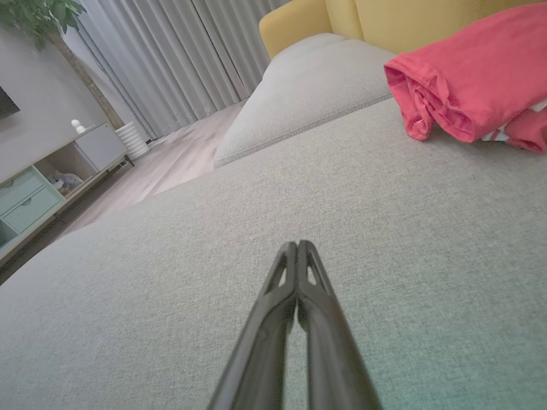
Input: How far off is the TV cabinet at pixel x=15, y=205 from whoever took this picture in feet?
Output: 6.2 feet
Input: How far does the camera sit from point x=122, y=128 in feet?
Output: 10.4 feet
Input: Is distance camera to point x=394, y=284 smaller than 0.89 feet? (Y/N)
Output: Y
Input: how much further back is point x=120, y=107 compared to point x=38, y=224
I need it in feet.
Output: 5.4 feet
Input: Which is closer to the camera if you compare point x=420, y=276 and point x=78, y=320?
Output: point x=420, y=276
